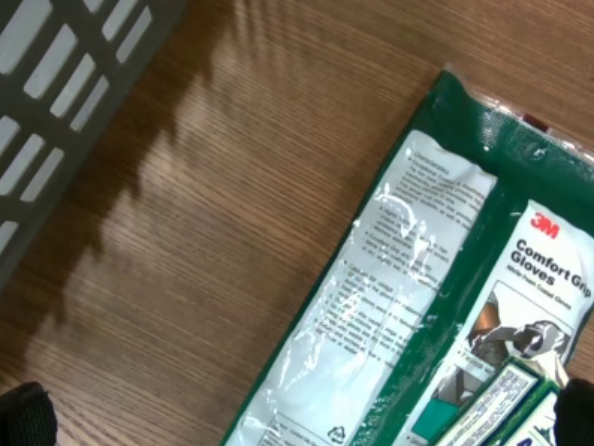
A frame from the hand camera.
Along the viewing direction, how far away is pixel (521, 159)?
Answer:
~259 mm.
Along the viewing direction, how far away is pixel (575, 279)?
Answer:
~244 mm.
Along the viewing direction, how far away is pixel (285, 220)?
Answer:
~260 mm.
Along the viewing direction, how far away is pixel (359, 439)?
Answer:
~224 mm.
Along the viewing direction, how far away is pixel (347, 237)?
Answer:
~245 mm.
